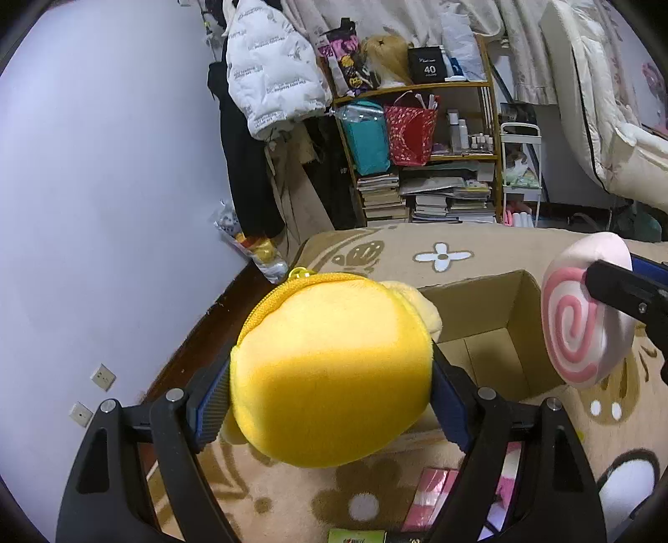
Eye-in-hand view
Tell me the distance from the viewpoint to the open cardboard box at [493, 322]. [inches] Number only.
11.5
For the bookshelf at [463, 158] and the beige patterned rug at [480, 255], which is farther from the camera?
bookshelf
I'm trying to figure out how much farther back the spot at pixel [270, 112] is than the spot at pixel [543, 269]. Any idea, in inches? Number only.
13.2
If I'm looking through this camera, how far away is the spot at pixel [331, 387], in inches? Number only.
3.2
